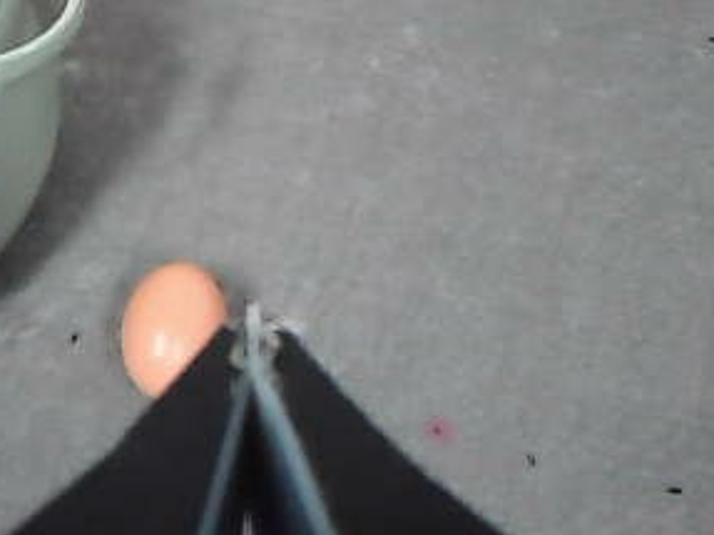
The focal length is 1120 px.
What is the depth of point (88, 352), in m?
0.475
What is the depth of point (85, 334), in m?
0.481
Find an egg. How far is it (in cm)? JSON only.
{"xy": [175, 312], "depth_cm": 44.3}
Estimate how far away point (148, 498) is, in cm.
8.7
